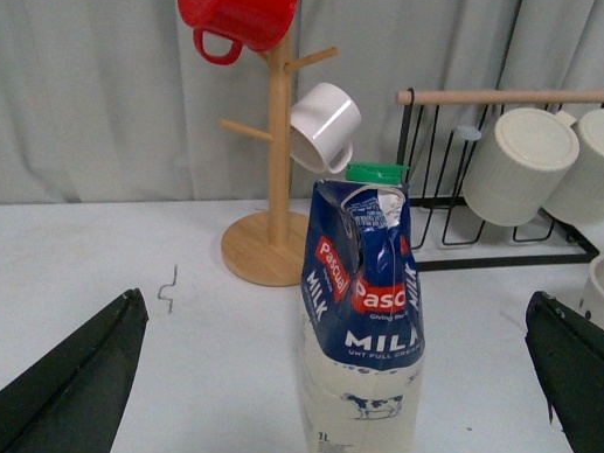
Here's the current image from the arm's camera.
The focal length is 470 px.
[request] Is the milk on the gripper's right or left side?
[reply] right
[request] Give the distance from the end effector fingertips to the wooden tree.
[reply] 0.347 meters
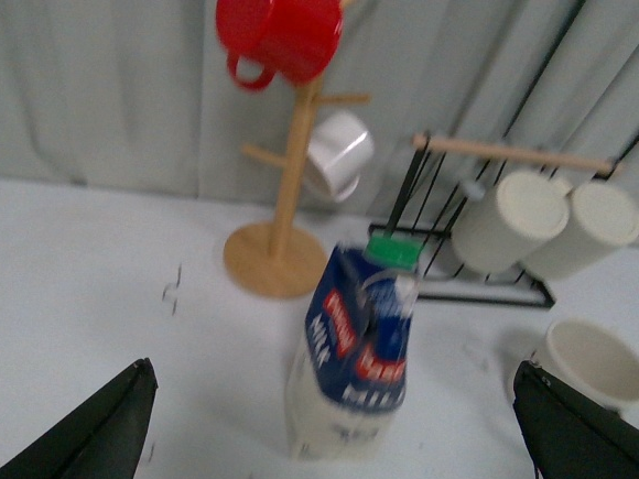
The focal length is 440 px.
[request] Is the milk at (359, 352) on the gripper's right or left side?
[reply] right
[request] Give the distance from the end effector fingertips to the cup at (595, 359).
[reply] 0.444 meters
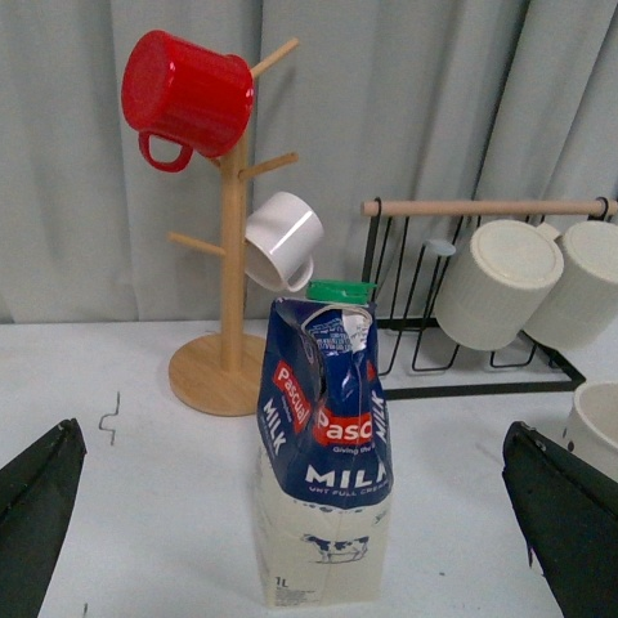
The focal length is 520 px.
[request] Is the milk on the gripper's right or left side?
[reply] right
